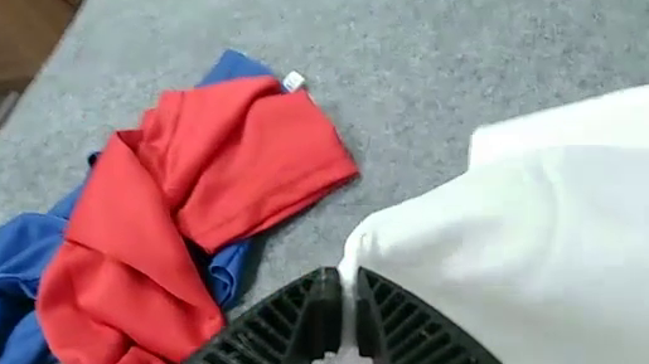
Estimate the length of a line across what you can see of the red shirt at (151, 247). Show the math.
Actual size ≈ 19.4 cm
Edges: (55, 355), (291, 92)
Size in pixels = √((291 - 55)² + (355 - 92)²) = 353 px
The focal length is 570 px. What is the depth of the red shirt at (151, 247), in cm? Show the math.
Depth = focal length · actual size / size in pixels = 570 · 19.4 / 353 = 31.3 cm
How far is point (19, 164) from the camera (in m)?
0.448
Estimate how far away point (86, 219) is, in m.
0.320
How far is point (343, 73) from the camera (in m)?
0.394
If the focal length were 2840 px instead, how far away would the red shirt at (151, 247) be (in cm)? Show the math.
Depth = focal length · actual size / size in pixels = 2840 · 19.4 / 353 = 156.1 cm
